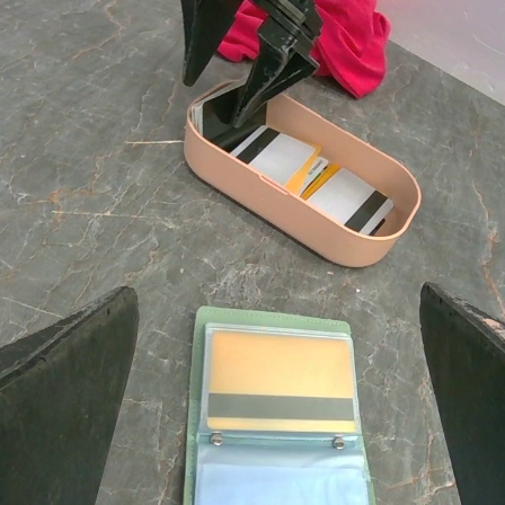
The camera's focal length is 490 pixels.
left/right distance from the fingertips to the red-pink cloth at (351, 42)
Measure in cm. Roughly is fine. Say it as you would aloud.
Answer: right by seven centimetres
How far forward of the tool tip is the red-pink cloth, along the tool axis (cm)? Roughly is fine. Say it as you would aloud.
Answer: thirty-eight centimetres
